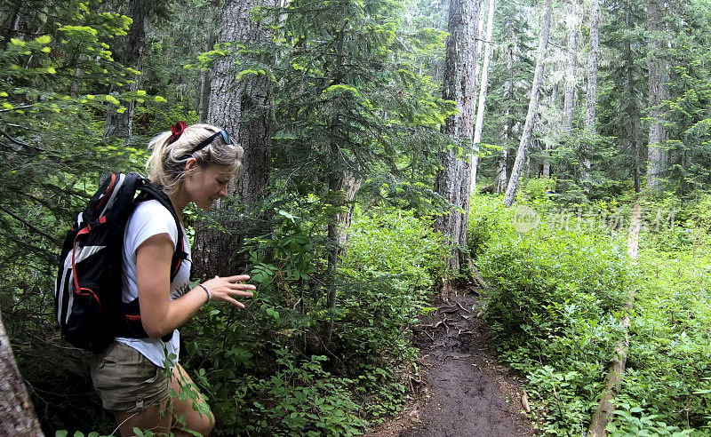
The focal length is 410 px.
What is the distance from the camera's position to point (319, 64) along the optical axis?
439 centimetres

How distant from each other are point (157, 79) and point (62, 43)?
13.0 metres

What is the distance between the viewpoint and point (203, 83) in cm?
1367

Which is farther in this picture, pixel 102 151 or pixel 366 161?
pixel 366 161

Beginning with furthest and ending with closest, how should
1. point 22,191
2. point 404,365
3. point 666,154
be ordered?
point 666,154 → point 404,365 → point 22,191

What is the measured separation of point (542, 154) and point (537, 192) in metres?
2.18

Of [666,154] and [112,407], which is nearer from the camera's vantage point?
[112,407]

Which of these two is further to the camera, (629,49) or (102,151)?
(629,49)

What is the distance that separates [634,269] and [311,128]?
5.84 metres

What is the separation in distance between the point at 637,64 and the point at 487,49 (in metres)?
7.32

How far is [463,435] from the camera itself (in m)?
4.45

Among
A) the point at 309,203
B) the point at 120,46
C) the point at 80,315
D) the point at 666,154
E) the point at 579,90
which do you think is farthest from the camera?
the point at 579,90

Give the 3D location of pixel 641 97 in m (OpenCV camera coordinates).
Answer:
(14.47, -6.14, 20.98)

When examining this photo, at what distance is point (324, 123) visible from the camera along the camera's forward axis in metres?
4.33

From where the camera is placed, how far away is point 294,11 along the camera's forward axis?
4.07m

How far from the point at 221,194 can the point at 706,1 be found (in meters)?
32.6

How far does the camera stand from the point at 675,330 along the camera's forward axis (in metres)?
4.97

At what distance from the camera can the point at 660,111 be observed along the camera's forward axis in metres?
17.2

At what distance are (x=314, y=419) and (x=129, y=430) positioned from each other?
185 centimetres

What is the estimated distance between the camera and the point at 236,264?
167 inches

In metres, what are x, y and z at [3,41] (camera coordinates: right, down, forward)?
(-2.95, -1.49, 3.47)

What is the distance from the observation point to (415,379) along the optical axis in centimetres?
533

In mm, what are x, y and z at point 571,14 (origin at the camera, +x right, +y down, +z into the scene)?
(11038, -10446, 21219)
